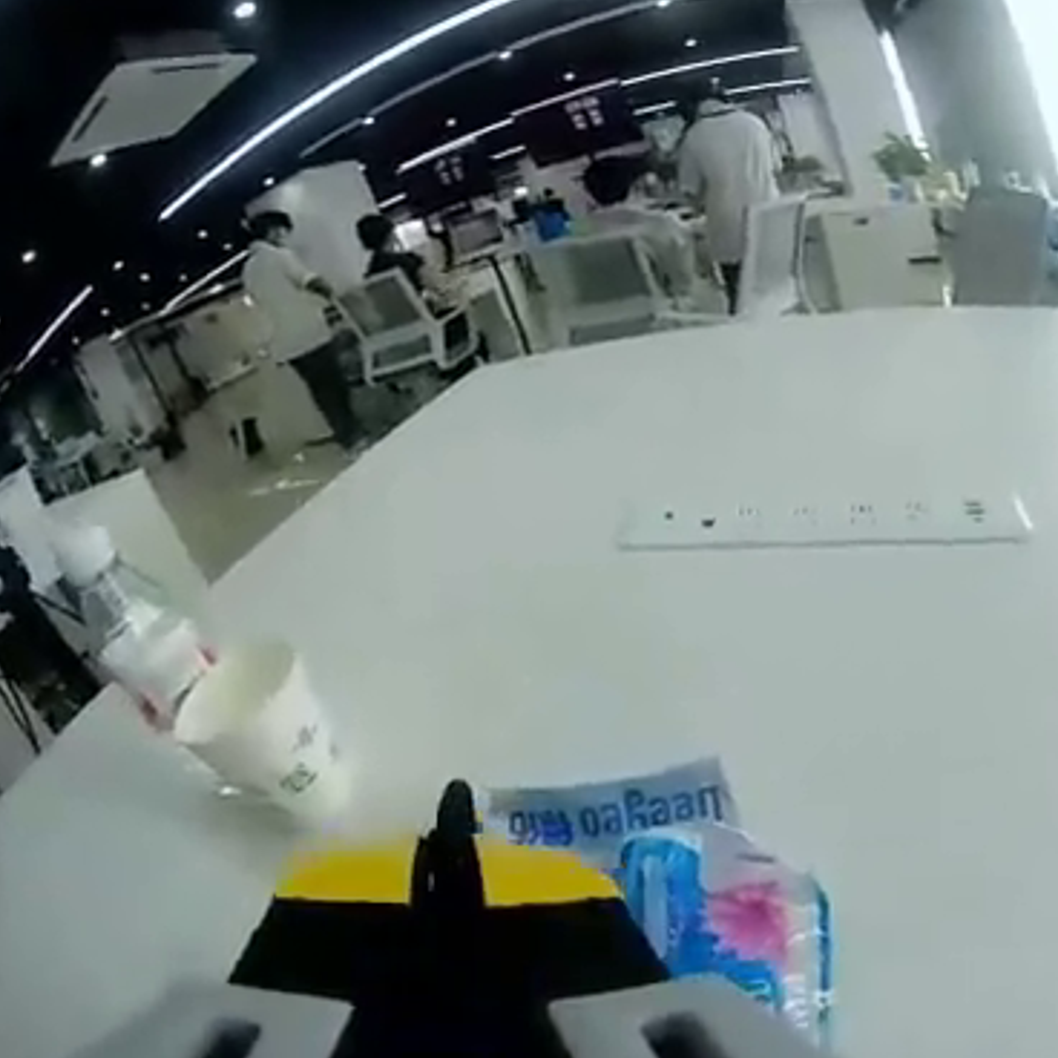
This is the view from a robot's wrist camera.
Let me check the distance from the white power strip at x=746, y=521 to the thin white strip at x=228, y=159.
Roughly 5.09 m in a straight line.
